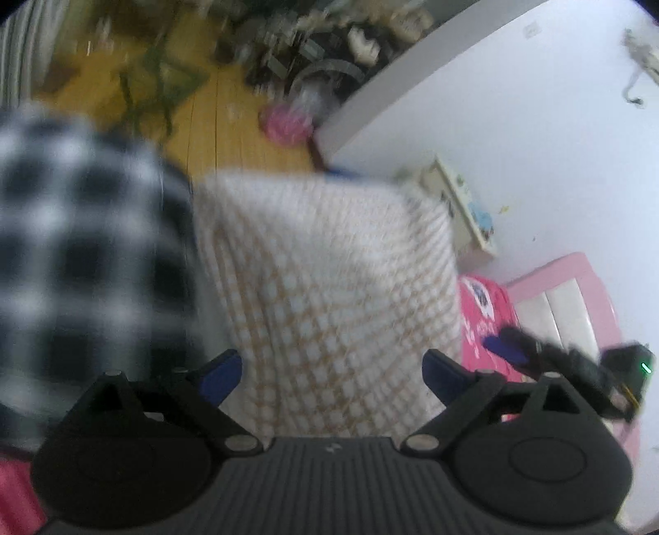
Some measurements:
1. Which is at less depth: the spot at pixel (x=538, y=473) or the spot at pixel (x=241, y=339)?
spot at pixel (x=538, y=473)
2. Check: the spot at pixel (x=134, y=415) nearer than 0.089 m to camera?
yes
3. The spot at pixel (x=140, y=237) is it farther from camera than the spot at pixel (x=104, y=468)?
yes
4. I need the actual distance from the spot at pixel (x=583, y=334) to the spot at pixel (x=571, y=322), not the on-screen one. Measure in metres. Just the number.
0.079
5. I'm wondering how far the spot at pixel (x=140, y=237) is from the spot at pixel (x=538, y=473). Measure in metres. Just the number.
0.212
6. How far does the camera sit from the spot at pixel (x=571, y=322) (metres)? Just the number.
0.982
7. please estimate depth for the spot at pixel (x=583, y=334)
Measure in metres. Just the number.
0.947
